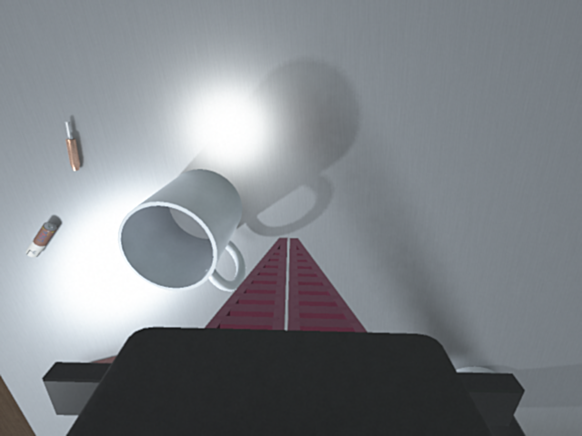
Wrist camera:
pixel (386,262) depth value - 36.8 cm
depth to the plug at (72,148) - 33.1 cm
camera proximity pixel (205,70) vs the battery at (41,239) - pixel (205,70)
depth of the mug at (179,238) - 35.0 cm
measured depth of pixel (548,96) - 28.9 cm
